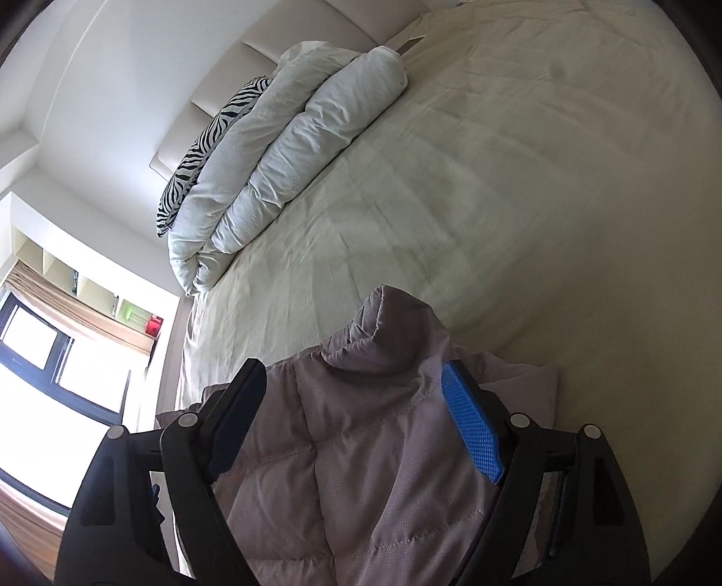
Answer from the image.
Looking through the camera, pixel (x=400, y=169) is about 394 millimetres away.
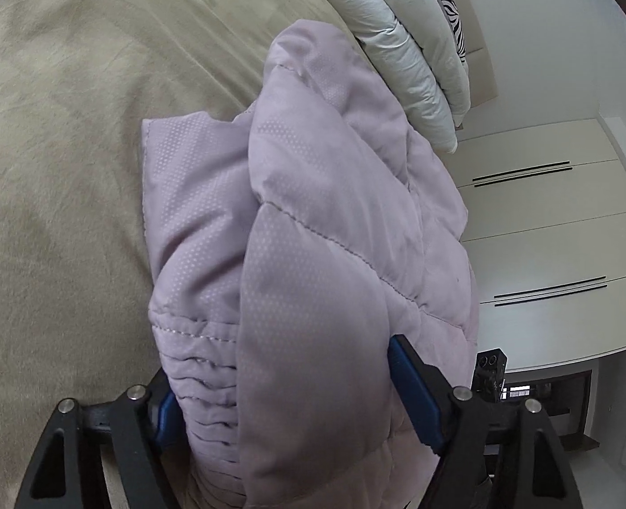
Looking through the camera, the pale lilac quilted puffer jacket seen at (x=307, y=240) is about 78 millimetres away.
